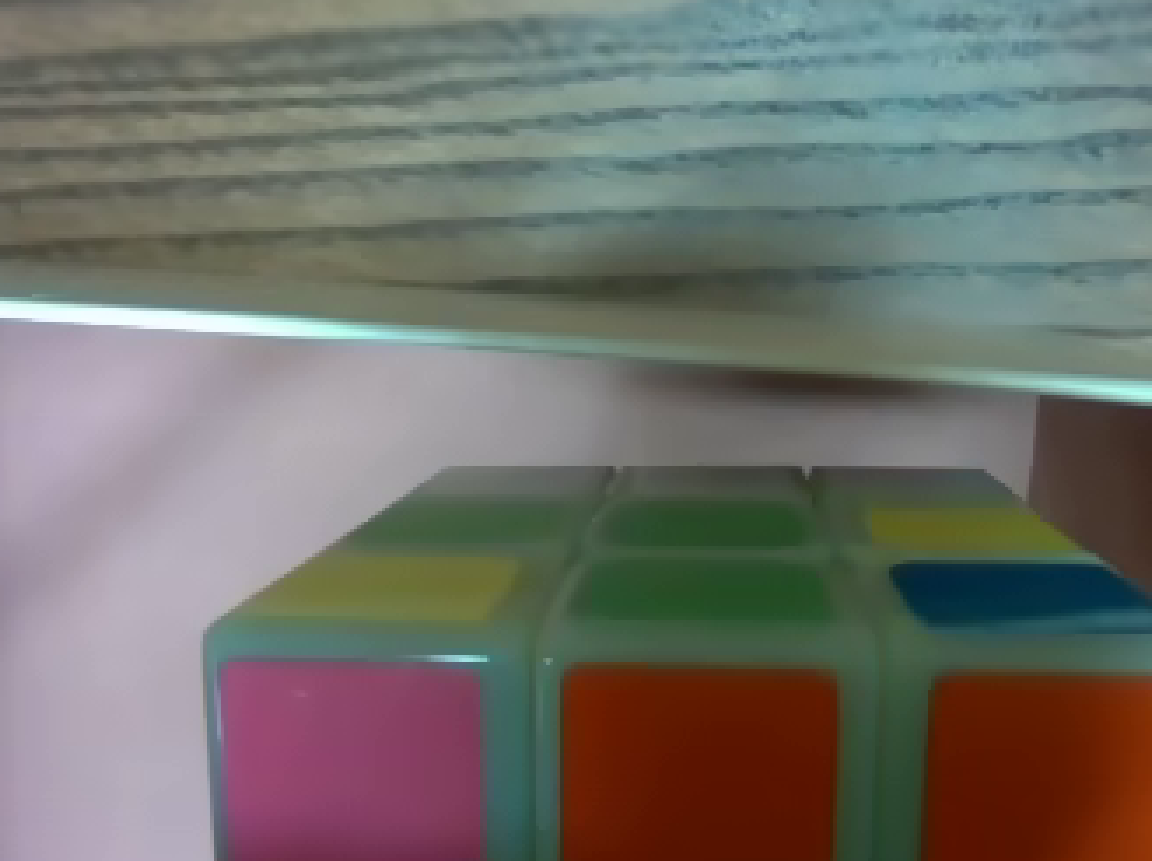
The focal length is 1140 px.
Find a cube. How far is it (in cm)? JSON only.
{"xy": [709, 652], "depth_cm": 6.1}
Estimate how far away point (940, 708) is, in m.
0.061
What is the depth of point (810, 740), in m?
0.061
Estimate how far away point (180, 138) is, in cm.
18.7
